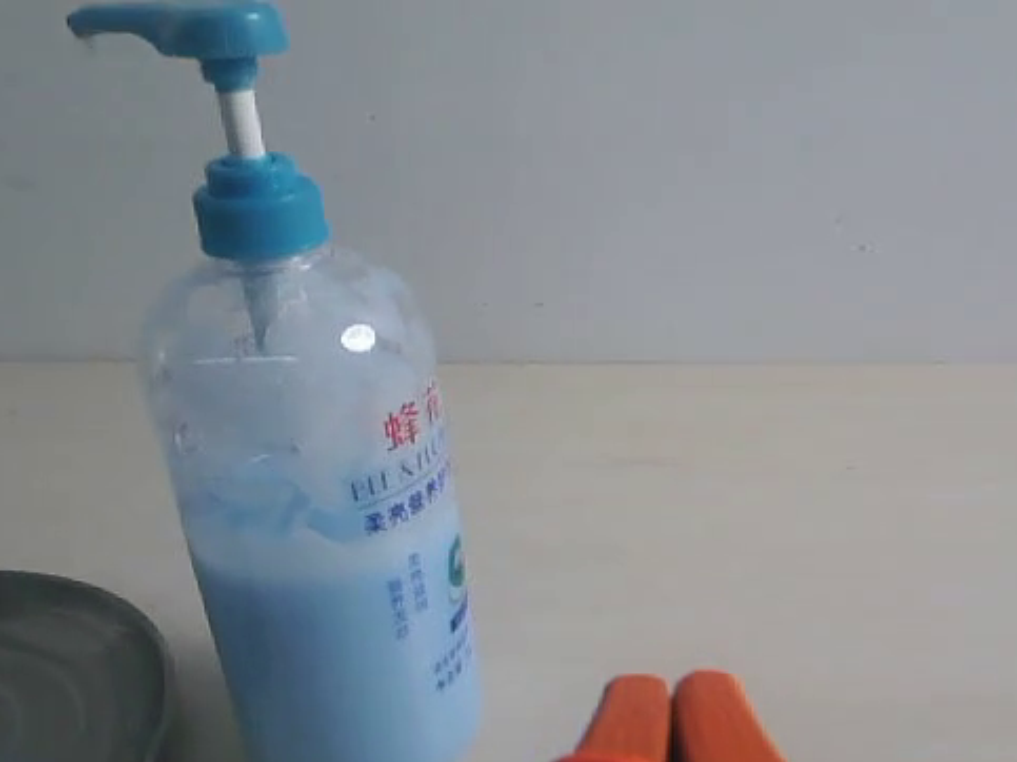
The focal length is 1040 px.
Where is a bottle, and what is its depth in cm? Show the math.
Position in the image: (327, 548)
Endpoints: (154, 422), (434, 363)
Span in the image = √((434 − 154)² + (422 − 363)²) = 286 px
Physical span ≈ 8.4 cm
Distance = focal length × physical span ÷ span in the image = 1040 × 8.4 ÷ 286 = 30.5 cm
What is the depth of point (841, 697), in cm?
41.8
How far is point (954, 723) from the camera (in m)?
0.405
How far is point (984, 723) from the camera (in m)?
0.405
